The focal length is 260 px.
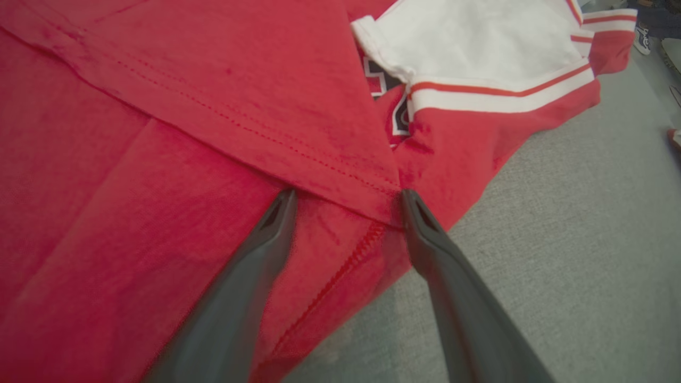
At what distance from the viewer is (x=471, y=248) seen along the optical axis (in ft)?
0.421

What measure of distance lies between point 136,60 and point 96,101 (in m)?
0.022

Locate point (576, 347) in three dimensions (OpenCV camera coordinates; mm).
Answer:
(132, 93, 136)

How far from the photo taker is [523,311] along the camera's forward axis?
0.423 ft

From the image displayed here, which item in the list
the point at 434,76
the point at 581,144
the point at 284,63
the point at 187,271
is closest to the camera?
the point at 187,271

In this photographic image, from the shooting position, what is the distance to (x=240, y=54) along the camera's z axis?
0.359 feet

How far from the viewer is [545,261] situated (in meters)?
0.144

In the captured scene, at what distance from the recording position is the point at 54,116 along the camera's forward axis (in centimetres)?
9.0

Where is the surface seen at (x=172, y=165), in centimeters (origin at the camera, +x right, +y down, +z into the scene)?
(-6.4, -0.6, 9.7)

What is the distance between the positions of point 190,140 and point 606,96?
378 mm

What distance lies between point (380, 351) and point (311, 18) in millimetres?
147

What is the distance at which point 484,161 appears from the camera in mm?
128

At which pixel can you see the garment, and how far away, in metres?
(160,133), 0.098 metres

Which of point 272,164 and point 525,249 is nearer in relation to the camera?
point 272,164

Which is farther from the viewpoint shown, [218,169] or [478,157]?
[478,157]

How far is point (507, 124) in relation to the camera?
13.7 cm

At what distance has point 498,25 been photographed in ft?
0.513

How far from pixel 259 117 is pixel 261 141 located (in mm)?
10
